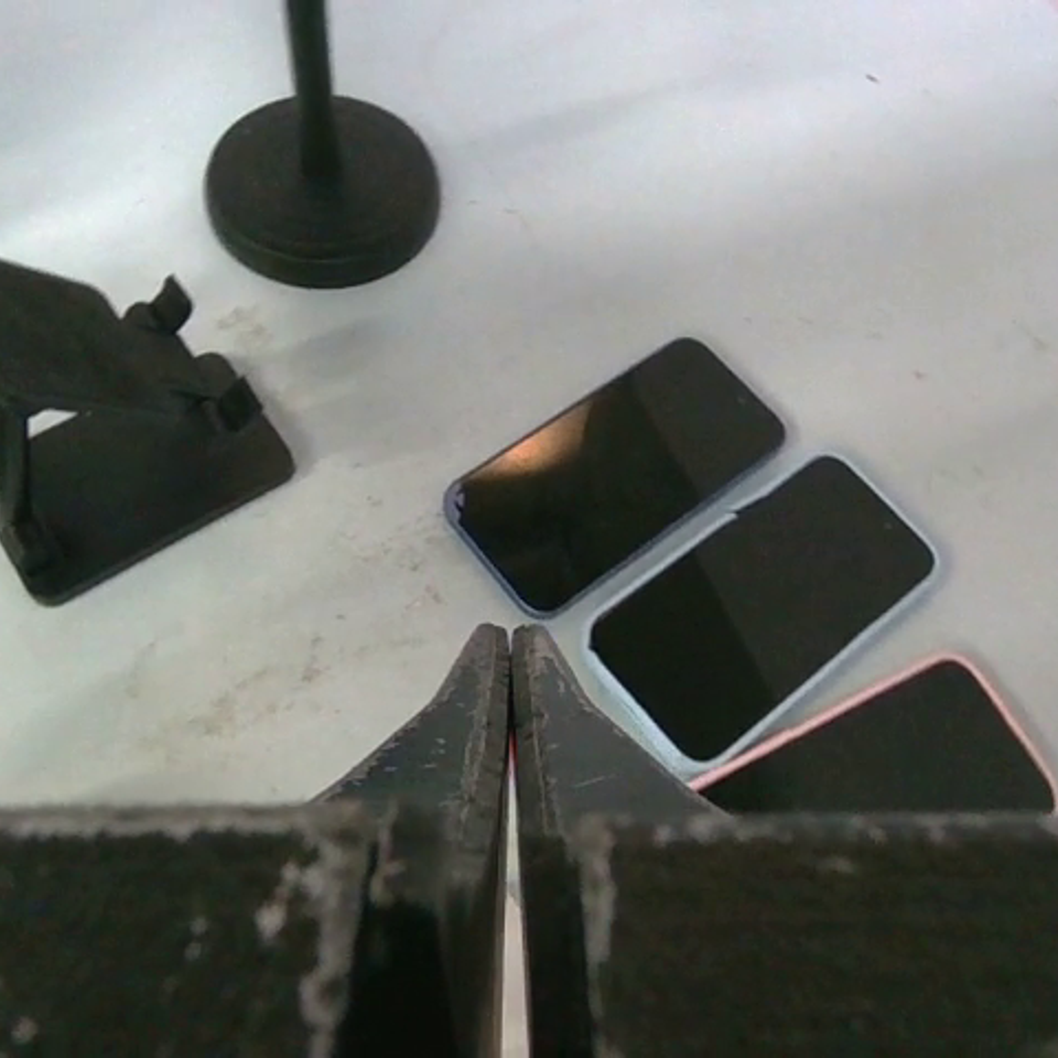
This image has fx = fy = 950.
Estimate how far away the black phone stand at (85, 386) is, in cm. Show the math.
True size ≈ 11.7 cm
Edge pixels: (21, 268), (170, 543)
Size in the image = √((170 - 21)² + (543 - 268)²) = 313 px
Depth = focal length × true size / size in the image = 950 × 11.7 / 313 = 35.5 cm
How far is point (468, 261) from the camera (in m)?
0.458
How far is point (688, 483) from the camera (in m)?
0.407
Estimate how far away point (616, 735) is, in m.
0.098
